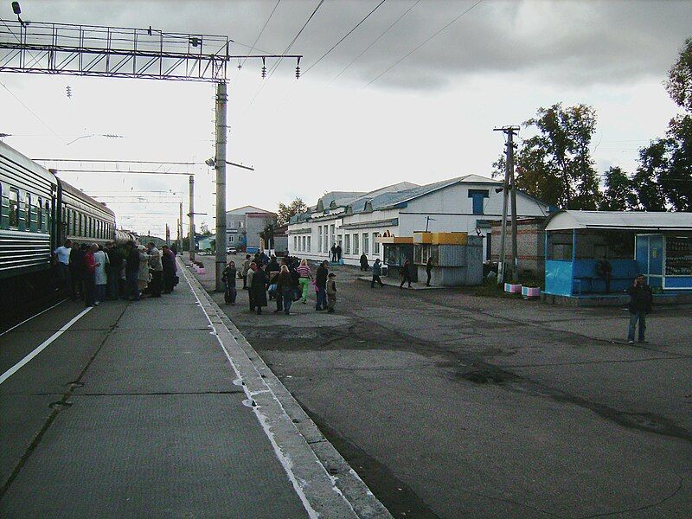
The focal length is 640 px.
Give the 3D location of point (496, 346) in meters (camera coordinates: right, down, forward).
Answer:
(3.14, 1.81, 13.29)

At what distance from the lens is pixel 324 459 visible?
5.60 meters

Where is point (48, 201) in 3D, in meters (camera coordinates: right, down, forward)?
(-8.86, -1.72, 19.08)

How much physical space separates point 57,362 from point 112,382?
1.83m

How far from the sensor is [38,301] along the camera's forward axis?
1875 cm

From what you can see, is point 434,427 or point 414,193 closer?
point 434,427

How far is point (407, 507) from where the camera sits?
4.70 m

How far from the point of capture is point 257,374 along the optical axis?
9.02 m

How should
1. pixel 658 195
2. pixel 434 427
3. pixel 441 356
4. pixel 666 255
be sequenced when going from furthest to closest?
1. pixel 658 195
2. pixel 666 255
3. pixel 441 356
4. pixel 434 427

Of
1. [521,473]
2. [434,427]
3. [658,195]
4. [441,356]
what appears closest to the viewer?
[521,473]

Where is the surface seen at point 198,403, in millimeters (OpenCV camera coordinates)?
(-1668, 1629, 7234)

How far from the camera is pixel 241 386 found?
8180 millimetres

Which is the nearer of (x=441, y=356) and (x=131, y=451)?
(x=131, y=451)

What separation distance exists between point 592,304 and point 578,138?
35.2 m

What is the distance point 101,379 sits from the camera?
8.43m

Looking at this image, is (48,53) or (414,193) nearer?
(48,53)

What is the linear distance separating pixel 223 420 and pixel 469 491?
2698 millimetres

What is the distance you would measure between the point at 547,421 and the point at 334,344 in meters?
6.49

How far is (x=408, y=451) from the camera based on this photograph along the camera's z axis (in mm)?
6051

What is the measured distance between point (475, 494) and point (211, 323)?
10.8 metres

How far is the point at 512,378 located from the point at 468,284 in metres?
23.0

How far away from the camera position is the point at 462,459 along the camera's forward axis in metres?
5.80

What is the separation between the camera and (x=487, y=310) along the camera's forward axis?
69.9 feet
